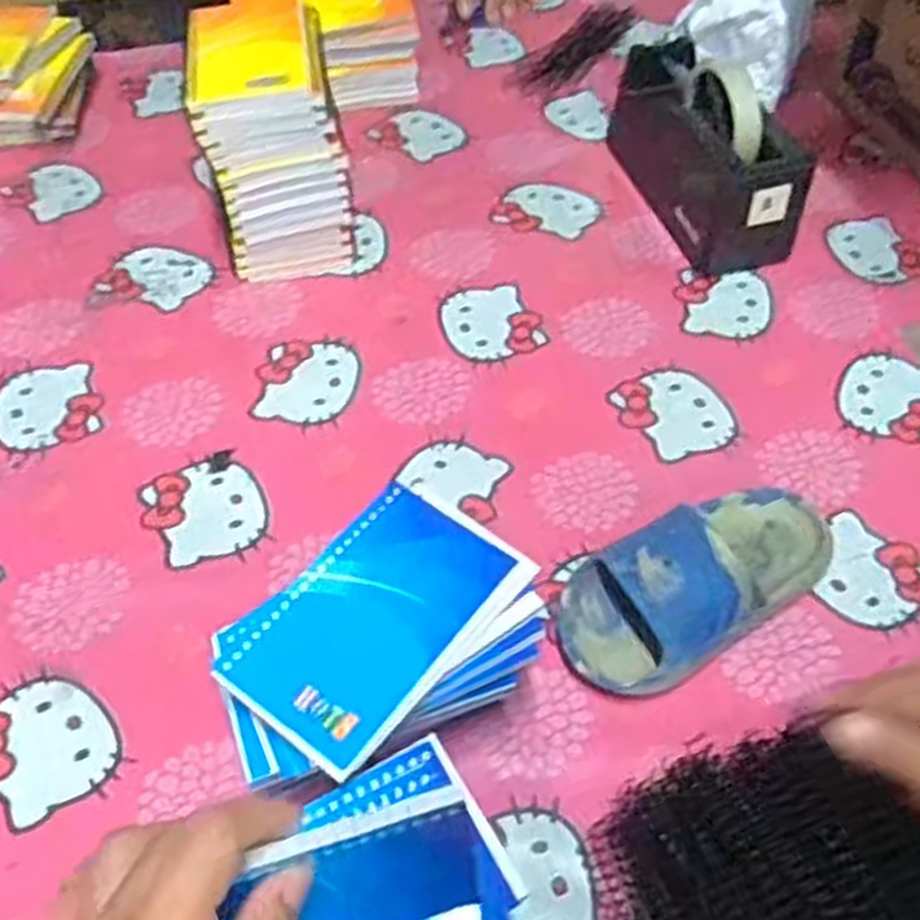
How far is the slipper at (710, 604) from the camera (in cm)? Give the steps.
Edge pixels: (568, 668), (804, 499)
Physical size across the line of sight ≈ 16.3 cm
Size in pixels = √((804 - 568)² + (668 - 499)²) = 290 px
Focal length ≈ 970 px
Distance = focal length · physical size / size in pixels = 970 · 16.3 / 290 = 54.5 cm
